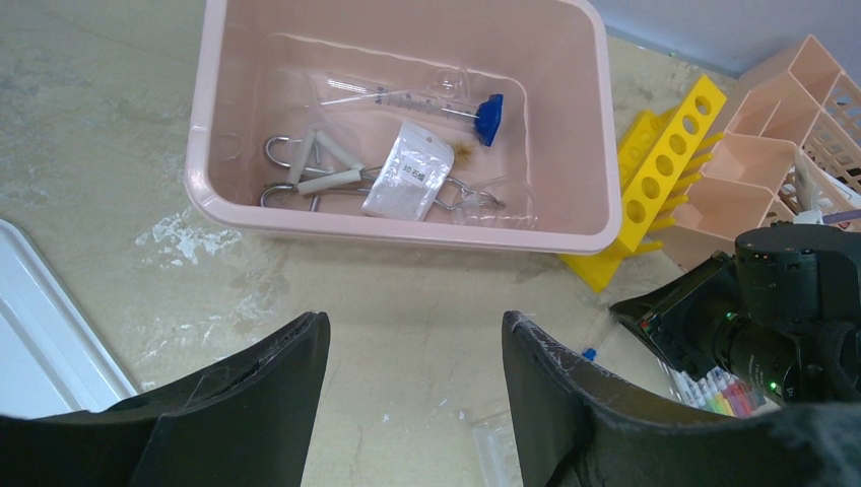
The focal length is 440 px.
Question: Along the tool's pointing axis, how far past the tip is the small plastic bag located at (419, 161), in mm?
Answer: 247

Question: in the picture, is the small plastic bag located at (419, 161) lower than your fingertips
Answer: nope

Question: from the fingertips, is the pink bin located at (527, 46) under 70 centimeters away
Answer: yep

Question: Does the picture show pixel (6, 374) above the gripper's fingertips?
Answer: nope

